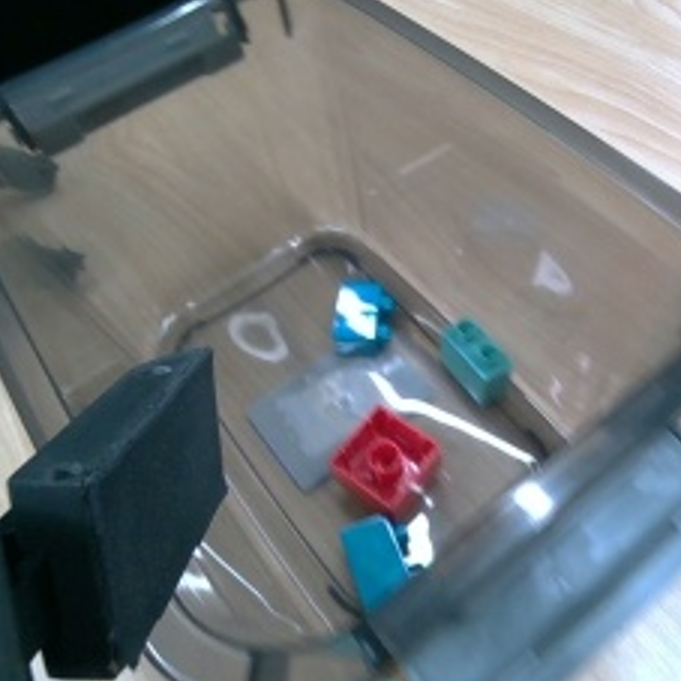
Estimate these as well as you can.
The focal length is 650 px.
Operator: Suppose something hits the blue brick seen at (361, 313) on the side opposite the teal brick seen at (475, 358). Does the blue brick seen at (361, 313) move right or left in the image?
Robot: Right
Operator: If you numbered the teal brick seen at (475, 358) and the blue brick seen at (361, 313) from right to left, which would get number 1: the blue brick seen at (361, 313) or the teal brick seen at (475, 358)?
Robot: The teal brick
